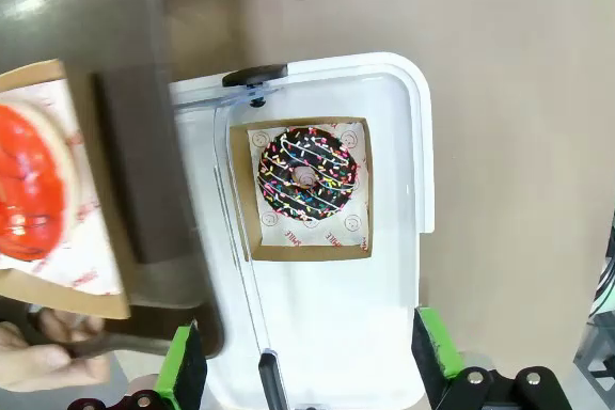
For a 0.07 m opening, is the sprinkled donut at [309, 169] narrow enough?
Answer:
Nope
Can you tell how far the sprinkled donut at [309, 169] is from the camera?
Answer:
0.360 m
